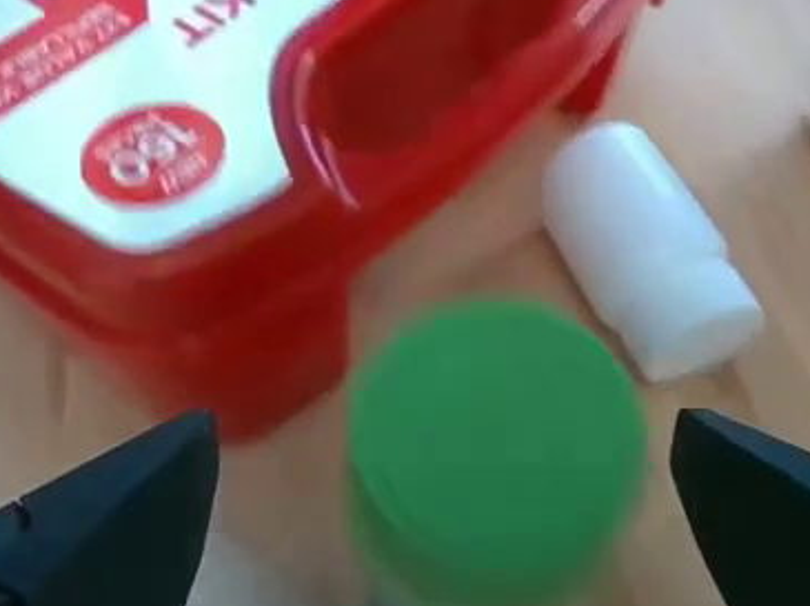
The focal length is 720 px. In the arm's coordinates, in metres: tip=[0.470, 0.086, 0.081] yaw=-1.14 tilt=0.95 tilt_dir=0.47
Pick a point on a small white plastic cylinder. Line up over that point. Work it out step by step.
Small white plastic cylinder: at (633, 229)
Spot straight below the gripper: (467, 453)
Offset right in the picture ≈ 0.052 m
Offset up in the picture ≈ 0.089 m
Picture right, in the arm's axes = (cos(yaw), sin(yaw)) = (cos(-1.14), sin(-1.14)) = (0.418, -0.909)
Picture up, in the arm's axes = (-sin(yaw), cos(yaw)) = (0.909, 0.418)
Move = offset right × picture right + offset up × picture up = 0.052 × (0.418, -0.909) + 0.089 × (0.909, 0.418) = (0.103, -0.010) m
New position = tip + move = (0.470, 0.086) + (0.103, -0.010) = (0.573, 0.076) m
Distance to move = √(0.103² + (-0.010)²) = 0.103 m
Lined up to begin with (within 0.02 m)? 0.103 ≥ 0.02, so no
